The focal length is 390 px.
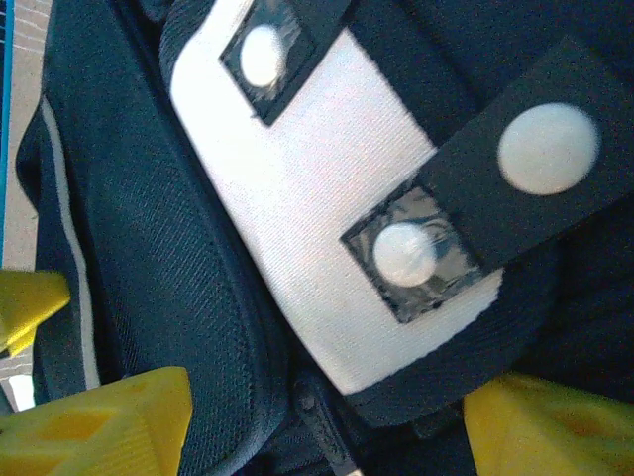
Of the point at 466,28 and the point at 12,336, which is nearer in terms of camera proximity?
the point at 466,28

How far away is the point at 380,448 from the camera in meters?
0.101

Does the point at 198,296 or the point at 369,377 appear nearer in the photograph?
the point at 369,377

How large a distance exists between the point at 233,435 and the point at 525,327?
0.272 ft

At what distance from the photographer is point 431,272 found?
0.072 meters

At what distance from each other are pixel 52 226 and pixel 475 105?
0.690 feet

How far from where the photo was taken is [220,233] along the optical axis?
0.369ft

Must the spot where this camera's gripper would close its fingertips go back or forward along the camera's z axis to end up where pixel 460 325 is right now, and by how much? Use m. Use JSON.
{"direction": "back", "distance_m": 0.021}

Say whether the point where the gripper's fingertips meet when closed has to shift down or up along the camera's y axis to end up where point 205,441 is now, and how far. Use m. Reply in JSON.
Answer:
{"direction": "down", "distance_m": 0.026}

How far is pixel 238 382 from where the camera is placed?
107 mm

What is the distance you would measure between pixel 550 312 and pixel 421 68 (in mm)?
51

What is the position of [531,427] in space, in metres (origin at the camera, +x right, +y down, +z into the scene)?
(0.035, 0.031, 0.063)

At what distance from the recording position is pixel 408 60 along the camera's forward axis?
75 millimetres

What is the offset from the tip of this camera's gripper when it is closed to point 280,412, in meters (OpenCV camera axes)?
(-0.012, 0.013, 0.016)

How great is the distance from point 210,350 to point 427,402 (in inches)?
2.59

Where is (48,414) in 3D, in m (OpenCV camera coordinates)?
(-0.049, 0.031, 0.069)

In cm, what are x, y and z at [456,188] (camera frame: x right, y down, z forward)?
(2.4, -0.9, 6.7)

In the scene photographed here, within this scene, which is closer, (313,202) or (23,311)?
(313,202)

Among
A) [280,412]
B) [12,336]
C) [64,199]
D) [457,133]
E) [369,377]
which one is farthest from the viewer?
[64,199]

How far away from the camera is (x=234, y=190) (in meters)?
0.107

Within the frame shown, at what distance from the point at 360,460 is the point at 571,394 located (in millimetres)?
54

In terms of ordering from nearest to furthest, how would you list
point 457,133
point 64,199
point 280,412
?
point 457,133 < point 280,412 < point 64,199

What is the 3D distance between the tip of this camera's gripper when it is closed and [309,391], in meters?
0.013

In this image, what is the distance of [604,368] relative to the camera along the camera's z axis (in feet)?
0.228

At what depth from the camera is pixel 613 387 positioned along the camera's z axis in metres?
0.070

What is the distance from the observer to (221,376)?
4.39 inches

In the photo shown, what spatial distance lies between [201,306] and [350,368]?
0.052 m
